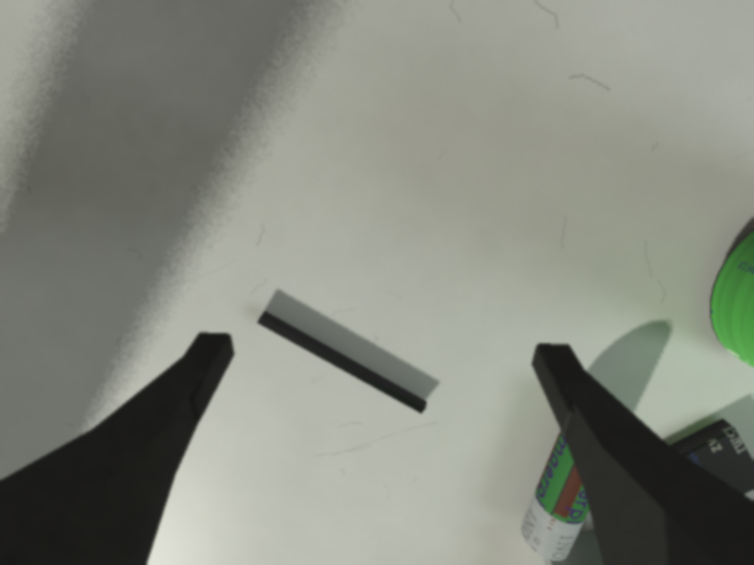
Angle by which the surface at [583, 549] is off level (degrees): 90
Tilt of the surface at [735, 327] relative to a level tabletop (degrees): 90
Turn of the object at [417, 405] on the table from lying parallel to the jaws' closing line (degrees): 31
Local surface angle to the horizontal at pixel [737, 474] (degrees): 0
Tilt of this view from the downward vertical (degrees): 19
